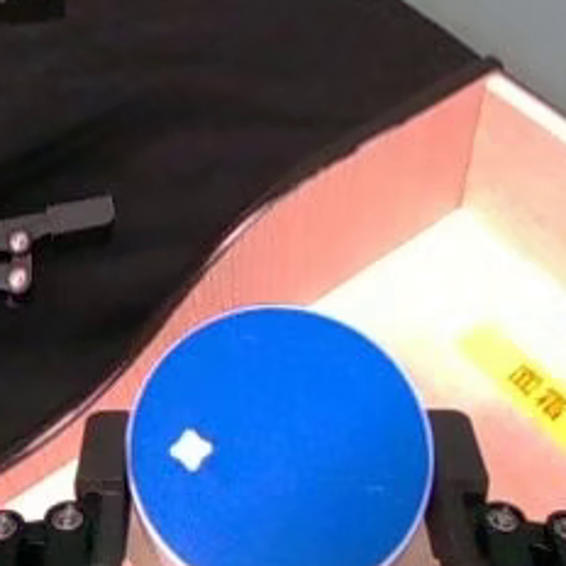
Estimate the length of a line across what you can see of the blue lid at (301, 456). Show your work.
Physical span ≈ 4.6 cm
Endpoints: (128, 456), (430, 456)
Span in the image = 430 − 128 = 302 px
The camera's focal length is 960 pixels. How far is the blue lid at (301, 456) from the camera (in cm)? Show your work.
Distance from the camera = focal length × physical span / span in the image = 960 × 4.6 / 302 = 14.6 cm
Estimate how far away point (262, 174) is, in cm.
42.6
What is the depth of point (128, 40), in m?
0.496
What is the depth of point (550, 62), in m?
0.452
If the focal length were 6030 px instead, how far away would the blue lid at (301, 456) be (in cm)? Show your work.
Distance from the camera = focal length × physical span / span in the image = 6030 × 4.6 / 302 = 91.8 cm
